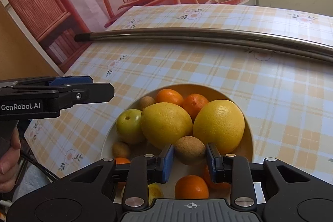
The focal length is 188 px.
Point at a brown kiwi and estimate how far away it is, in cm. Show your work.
Position in the image: (190, 149)
Edges: (189, 136), (189, 165)
Span in the image = 165 - 136 = 29 px
Physical span: about 2.2 cm
Depth = focal length * physical span / span in the image = 188 * 2.2 / 29 = 14.3 cm
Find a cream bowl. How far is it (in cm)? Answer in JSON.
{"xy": [248, 129], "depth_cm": 19.7}
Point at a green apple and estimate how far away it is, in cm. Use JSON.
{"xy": [128, 125], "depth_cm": 22.7}
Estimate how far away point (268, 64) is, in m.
0.280
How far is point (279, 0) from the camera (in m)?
1.107
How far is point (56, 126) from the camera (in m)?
0.339
